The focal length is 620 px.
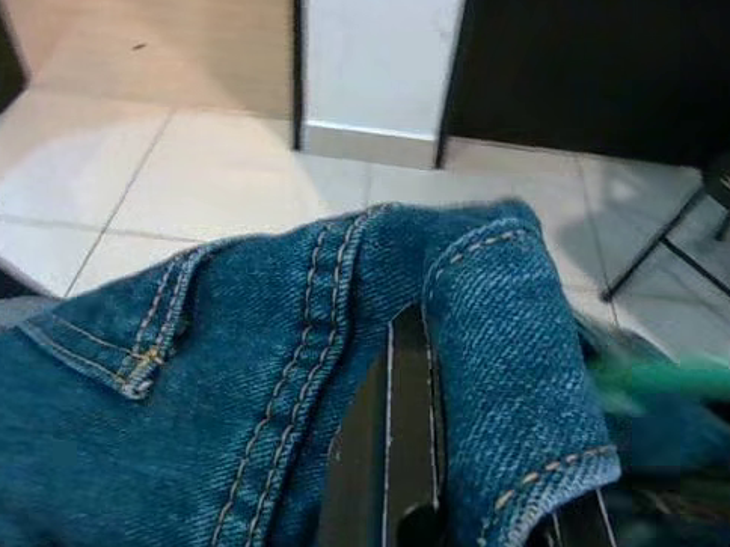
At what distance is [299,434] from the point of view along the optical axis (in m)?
0.131

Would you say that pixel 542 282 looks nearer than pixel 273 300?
Yes

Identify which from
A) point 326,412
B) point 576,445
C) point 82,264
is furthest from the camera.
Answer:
point 82,264

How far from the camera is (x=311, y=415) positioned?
130 mm

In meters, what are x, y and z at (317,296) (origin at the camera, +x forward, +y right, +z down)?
(0.141, -0.011, 0.005)

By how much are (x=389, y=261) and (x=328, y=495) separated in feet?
0.231

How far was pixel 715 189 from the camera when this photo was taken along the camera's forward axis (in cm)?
102.9

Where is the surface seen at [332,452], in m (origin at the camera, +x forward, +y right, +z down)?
(0.073, -0.004, 0.021)

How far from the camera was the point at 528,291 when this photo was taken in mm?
83

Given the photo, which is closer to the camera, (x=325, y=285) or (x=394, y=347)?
(x=394, y=347)

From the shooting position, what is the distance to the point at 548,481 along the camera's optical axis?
0.064 m

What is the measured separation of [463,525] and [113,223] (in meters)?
1.201

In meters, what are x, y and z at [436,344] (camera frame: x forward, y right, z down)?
(0.084, 0.010, 0.010)

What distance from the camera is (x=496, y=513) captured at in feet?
0.210

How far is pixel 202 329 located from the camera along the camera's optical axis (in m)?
0.160

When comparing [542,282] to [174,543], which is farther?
[174,543]

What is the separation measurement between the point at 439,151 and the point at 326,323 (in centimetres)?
114.3

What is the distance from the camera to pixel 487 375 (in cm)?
7.4

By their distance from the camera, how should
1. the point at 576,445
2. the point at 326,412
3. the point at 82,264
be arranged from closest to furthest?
the point at 576,445
the point at 326,412
the point at 82,264

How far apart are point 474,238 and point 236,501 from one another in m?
0.079

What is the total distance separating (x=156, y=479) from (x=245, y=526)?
0.093ft

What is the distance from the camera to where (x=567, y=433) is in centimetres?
6.7
